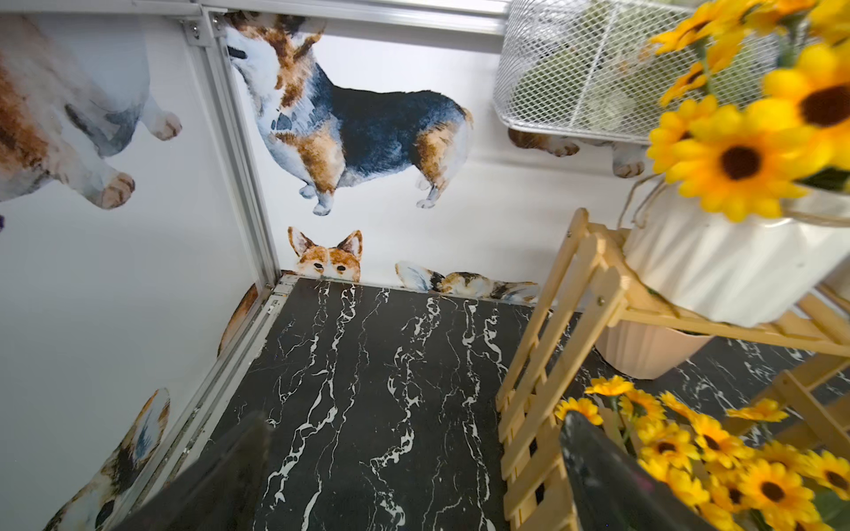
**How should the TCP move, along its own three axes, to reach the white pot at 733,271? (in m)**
right 0.18, then up 0.01, then forward 0.08

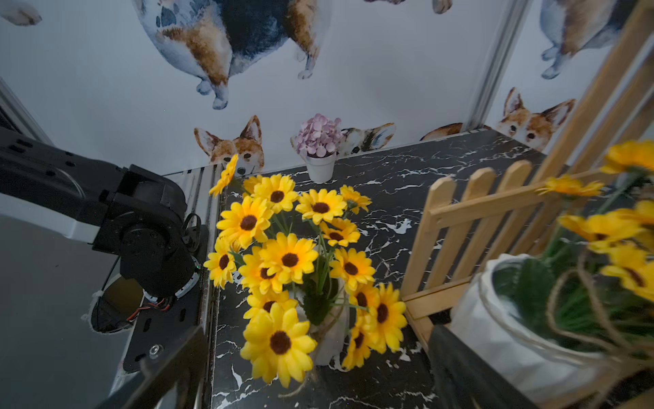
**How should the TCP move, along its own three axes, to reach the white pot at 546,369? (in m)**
right 0.16, then down 0.08, then forward 0.03

